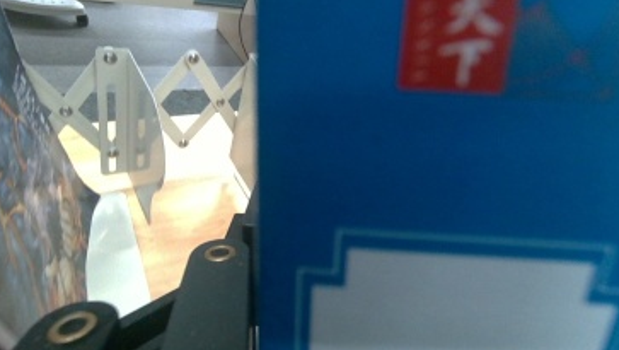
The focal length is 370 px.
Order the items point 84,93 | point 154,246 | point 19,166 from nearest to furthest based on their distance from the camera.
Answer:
point 19,166 → point 84,93 → point 154,246

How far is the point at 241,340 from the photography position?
6.1 centimetres

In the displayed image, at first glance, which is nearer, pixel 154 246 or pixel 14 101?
pixel 14 101

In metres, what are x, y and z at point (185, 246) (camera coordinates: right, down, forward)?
(-0.120, 0.069, 0.356)

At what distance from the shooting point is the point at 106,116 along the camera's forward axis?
0.320m

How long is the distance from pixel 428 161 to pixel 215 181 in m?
0.404

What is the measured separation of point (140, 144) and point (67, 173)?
0.069 m

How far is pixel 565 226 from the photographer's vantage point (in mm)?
49

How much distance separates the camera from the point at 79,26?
5.649ft

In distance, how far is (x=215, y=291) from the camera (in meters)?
0.073

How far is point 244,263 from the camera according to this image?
8.1 cm

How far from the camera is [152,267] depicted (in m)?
0.330

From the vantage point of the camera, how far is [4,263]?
17.3 centimetres

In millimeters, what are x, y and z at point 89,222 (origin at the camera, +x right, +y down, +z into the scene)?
(-202, 44, 336)

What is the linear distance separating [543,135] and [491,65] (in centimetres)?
1.1

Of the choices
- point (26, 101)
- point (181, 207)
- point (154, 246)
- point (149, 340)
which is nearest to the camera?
point (149, 340)

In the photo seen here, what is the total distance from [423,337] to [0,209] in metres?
0.211

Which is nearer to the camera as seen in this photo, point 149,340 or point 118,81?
point 149,340

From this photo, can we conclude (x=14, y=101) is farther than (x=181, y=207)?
No

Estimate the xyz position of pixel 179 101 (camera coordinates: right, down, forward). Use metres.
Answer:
(-0.548, -0.311, 1.552)

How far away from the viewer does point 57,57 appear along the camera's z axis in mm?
1504

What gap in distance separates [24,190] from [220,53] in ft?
6.192
